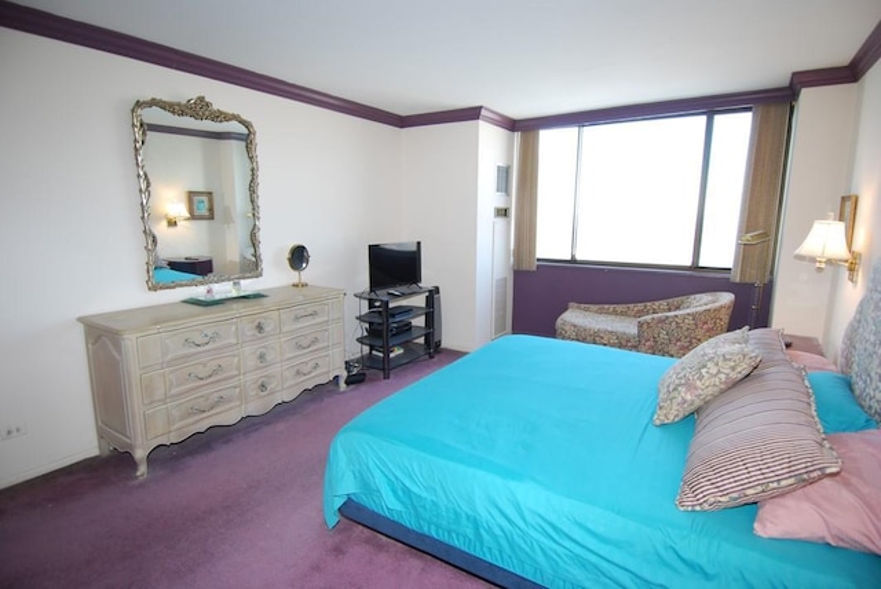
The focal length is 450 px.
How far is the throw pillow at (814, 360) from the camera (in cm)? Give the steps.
Opposite edges: (789, 357), (836, 367)
Physical size ≈ 25.2 cm
Size in the image = √((836 − 789)² + (367 − 357)²) = 48 px
Depth = focal length × physical size ÷ size in the image = 450 × 25.2 ÷ 48 = 236.2 cm
